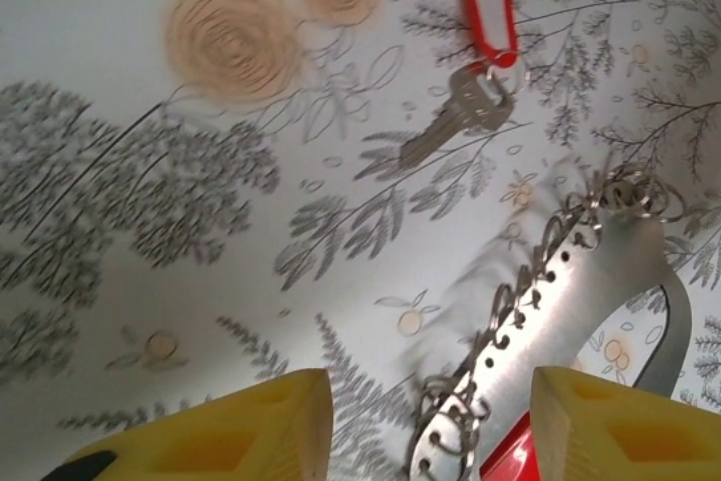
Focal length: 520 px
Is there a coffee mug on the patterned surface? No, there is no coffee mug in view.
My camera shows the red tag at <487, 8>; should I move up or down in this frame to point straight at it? up
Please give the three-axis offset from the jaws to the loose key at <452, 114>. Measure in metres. 0.008 to the right; 0.018 up; 0.112 forward
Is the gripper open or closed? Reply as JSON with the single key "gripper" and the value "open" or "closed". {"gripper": "open"}
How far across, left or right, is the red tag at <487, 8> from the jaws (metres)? 0.023 to the right
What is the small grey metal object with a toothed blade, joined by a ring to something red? A key
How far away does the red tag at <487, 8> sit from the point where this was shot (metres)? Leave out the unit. 0.198
